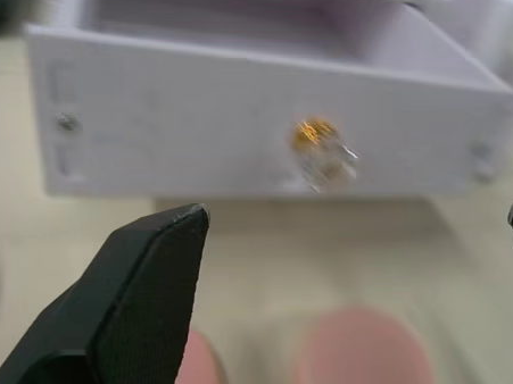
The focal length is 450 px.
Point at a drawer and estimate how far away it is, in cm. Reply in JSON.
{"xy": [162, 63], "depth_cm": 12.1}
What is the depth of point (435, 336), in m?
0.213
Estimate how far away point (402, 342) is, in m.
0.201
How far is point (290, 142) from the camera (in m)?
0.147
